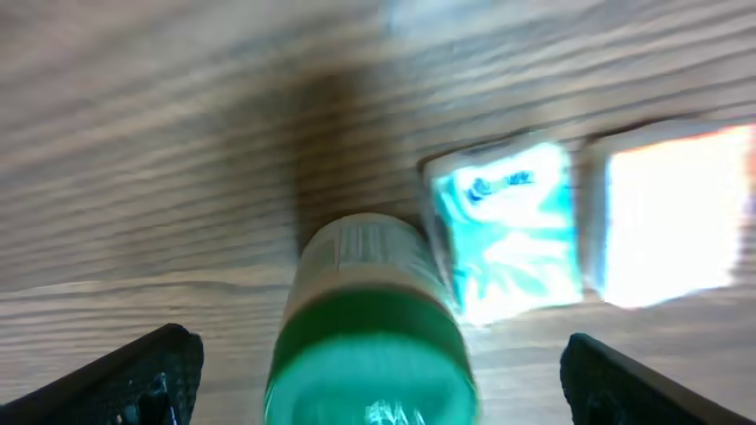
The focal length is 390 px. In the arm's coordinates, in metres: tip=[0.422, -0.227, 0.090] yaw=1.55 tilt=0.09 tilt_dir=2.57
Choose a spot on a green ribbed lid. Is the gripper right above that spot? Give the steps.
Green ribbed lid: pixel (371, 366)
Spot straight below the gripper: (373, 305)
Error right in the image ≈ -0.001 m
Error up in the image ≈ -0.014 m
Image right, in the arm's axes = (cos(yaw), sin(yaw)) = (cos(1.55), sin(1.55)) = (0.021, 1.000)
Image up, in the arm's axes = (-sin(yaw), cos(yaw)) = (-1.000, 0.021)
Move = error right * image right + error up * image up = -0.001 * (0.021, 1.000) + (-0.014) * (-1.000, 0.021) = (0.014, -0.001) m
New position = tip + move = (0.422, -0.227) + (0.014, -0.001) = (0.436, -0.228) m
Length of the move = sqrt(0.014^2 + (-0.001)^2) = 0.014 m
Lined up (within 0.02 m)? 0.014 < 0.02, so yes
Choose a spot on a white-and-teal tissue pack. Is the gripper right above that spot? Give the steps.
White-and-teal tissue pack: pixel (500, 206)
Spot straight below the gripper: (373, 305)
Error right in the image ≈ 0.051 m
Error up in the image ≈ 0.014 m
Image right, in the arm's axes = (cos(yaw), sin(yaw)) = (cos(1.55), sin(1.55)) = (0.021, 1.000)
Image up, in the arm's axes = (-sin(yaw), cos(yaw)) = (-1.000, 0.021)
Move = error right * image right + error up * image up = 0.051 * (0.021, 1.000) + 0.014 * (-1.000, 0.021) = (-0.013, 0.051) m
New position = tip + move = (0.422, -0.227) + (-0.013, 0.051) = (0.409, -0.176) m
Length of the move = sqrt((-0.013)^2 + 0.051^2) = 0.053 m
Lined up (within 0.02 m)? 0.053 >= 0.02, so no
